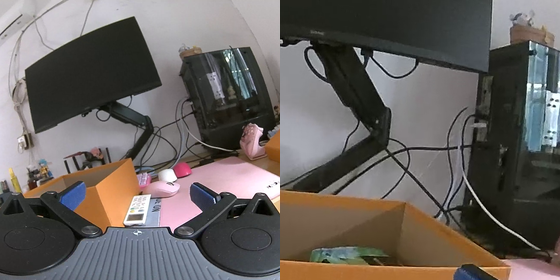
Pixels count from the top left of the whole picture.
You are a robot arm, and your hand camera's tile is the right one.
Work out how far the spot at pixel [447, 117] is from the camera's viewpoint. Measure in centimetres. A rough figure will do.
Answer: approx. 89 centimetres
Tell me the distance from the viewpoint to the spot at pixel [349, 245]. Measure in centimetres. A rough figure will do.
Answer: approx. 47 centimetres
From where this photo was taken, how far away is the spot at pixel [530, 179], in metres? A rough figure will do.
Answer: approx. 0.78 metres
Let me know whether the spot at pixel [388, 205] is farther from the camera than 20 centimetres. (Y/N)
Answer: Y
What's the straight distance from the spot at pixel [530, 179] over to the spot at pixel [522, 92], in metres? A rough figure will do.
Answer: approx. 0.18 metres
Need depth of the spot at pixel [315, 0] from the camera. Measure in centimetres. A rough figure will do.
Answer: approx. 52 centimetres
